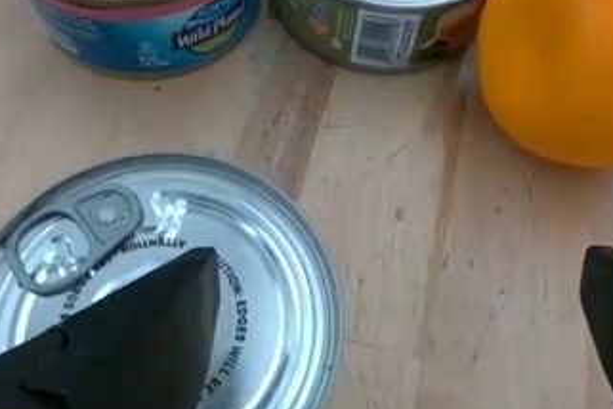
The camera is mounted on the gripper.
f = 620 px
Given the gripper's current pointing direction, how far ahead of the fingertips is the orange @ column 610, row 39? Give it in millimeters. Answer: 68 mm
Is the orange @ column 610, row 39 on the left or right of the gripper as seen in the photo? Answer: right
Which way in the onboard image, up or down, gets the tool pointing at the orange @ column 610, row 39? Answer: up
